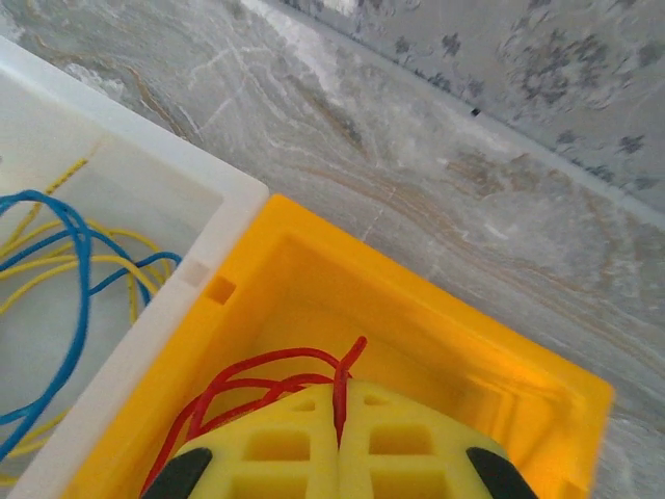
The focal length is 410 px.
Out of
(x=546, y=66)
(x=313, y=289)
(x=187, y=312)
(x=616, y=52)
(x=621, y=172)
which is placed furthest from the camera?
(x=621, y=172)

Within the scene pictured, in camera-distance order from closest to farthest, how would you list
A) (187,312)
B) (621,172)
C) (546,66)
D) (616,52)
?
1. (187,312)
2. (616,52)
3. (546,66)
4. (621,172)

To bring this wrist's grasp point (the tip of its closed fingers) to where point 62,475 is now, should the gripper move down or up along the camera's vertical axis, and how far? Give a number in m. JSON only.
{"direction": "down", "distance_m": 0.020}

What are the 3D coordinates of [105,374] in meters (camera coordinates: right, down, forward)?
(-0.061, 0.033, 0.107)

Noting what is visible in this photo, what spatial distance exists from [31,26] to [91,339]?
187 millimetres

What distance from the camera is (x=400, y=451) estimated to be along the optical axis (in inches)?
2.88

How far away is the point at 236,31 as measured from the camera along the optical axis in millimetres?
242

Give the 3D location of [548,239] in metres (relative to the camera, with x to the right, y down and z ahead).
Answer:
(0.117, -0.006, 0.220)

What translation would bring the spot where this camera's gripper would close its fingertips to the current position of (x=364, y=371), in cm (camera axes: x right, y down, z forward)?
(1.3, 2.0, 9.0)

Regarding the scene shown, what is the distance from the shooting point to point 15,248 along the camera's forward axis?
0.583 feet

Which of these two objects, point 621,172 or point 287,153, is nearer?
point 287,153

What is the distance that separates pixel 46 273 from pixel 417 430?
172mm

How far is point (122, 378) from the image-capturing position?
10.7cm

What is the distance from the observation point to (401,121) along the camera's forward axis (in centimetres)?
23.4

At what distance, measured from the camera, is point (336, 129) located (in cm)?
22.8

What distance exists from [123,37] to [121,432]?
225 millimetres

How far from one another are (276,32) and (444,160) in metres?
0.128

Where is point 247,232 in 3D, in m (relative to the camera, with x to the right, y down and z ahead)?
(-0.026, -0.005, 0.122)

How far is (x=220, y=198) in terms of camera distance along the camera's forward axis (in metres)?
0.127

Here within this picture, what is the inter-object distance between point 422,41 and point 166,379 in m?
0.233

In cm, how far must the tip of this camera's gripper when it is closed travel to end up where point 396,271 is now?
4.5

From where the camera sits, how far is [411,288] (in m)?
0.123

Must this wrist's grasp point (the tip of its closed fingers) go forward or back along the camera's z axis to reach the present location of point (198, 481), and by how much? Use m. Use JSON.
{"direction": "back", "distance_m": 0.038}

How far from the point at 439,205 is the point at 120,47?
0.665ft

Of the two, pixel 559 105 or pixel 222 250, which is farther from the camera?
pixel 559 105

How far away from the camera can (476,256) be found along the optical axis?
213 millimetres

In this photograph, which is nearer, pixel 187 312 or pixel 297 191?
pixel 187 312
